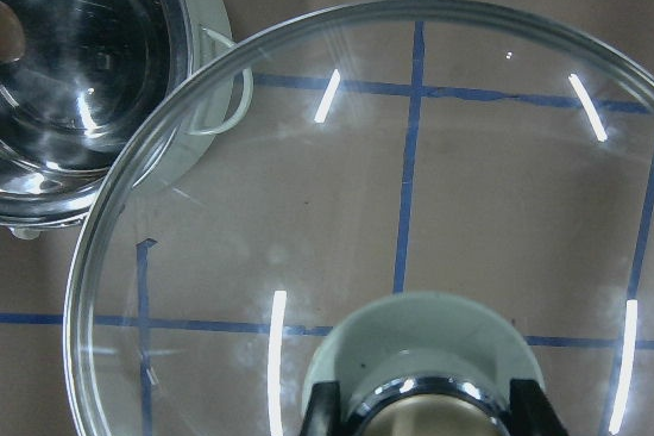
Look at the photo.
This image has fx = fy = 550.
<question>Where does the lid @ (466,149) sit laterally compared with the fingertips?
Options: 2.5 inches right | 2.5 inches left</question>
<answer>2.5 inches right</answer>
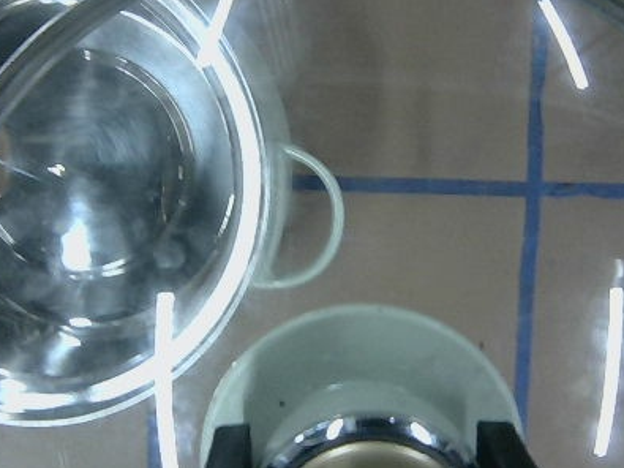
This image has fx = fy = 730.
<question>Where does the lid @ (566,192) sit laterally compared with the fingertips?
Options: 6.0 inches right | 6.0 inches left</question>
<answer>6.0 inches right</answer>
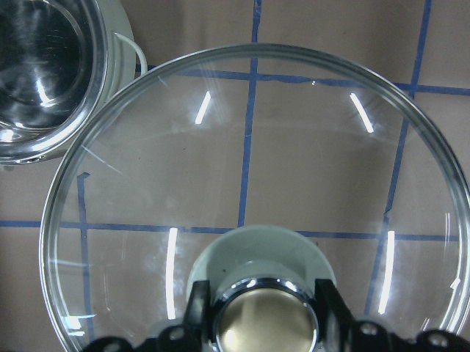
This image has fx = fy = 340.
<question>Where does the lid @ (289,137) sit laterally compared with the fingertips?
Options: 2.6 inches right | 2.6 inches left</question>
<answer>2.6 inches right</answer>
